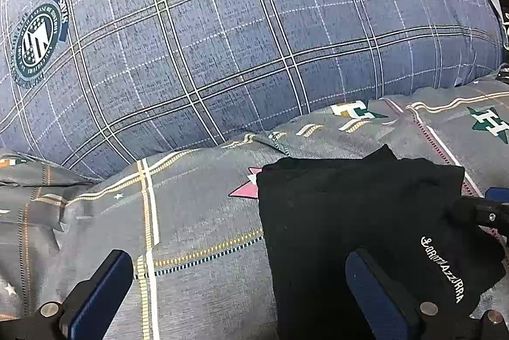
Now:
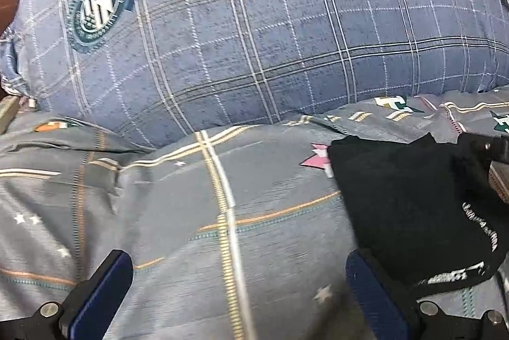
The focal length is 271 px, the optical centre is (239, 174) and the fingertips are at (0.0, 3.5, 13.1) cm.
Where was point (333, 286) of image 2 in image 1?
out of view
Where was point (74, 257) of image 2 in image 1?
[20, 294]
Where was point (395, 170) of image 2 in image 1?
[332, 199]
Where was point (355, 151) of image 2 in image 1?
[286, 178]
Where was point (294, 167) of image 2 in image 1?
[223, 199]
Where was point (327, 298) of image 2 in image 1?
out of view
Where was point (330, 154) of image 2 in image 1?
[259, 182]
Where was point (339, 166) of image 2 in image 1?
[266, 198]
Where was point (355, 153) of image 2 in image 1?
[286, 180]
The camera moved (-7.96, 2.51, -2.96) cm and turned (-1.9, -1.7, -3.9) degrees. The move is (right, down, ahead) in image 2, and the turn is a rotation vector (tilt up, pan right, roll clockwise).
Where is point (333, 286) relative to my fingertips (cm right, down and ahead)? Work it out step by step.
In image 1: out of view, so can't triangulate
Depth ≈ 21.5 cm
Right of the camera ≈ 8.3 cm
Down from the camera ≈ 9.9 cm
From the fingertips = (right, down, depth) - fingertips = (8.3, 9.9, 21.5) - (0.0, 3.5, 13.1) = (8.3, 6.4, 8.4) cm
Between the fingers? no
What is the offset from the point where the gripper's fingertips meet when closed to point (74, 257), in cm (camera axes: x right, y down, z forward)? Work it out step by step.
In image 1: (20, 294)
Lens distortion: too large to triangulate
Depth ≈ 28.2 cm
Right of the camera ≈ -20.8 cm
Down from the camera ≈ 10.3 cm
From the fingertips = (right, down, depth) - fingertips = (-20.8, 10.3, 28.2) - (0.0, 3.5, 13.1) = (-20.8, 6.8, 15.1) cm
Between the fingers? no
